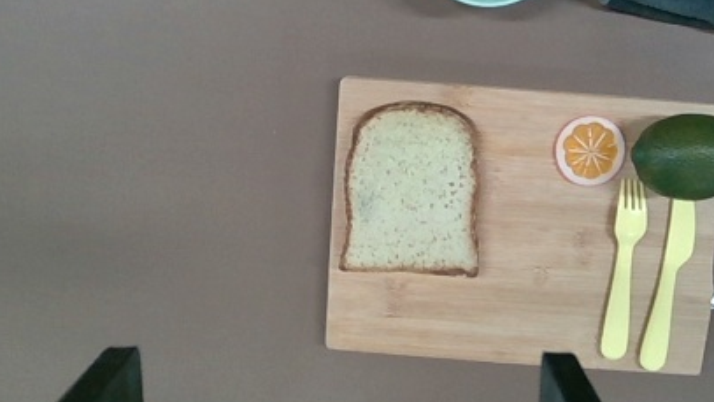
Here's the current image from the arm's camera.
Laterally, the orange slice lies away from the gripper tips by 17 cm right.
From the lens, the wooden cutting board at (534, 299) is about 58 cm away.
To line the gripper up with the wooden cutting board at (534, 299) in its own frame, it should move 14 cm right and 14 cm down.
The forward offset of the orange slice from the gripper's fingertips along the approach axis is 39 cm.
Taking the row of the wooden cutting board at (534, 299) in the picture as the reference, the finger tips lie below it.
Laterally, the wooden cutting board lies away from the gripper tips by 14 cm right.
